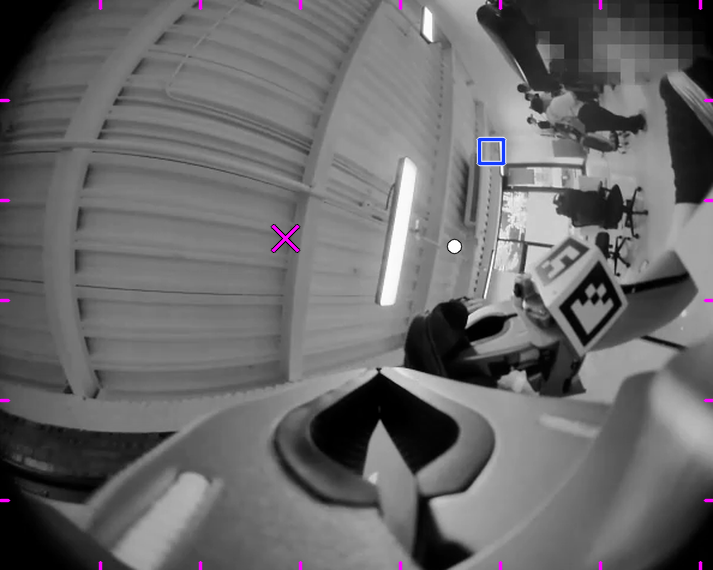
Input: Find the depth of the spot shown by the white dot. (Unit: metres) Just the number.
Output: 2.62
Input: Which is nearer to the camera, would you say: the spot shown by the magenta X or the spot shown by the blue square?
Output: spot shown by the magenta X
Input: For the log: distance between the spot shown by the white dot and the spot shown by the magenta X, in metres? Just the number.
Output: 2.54
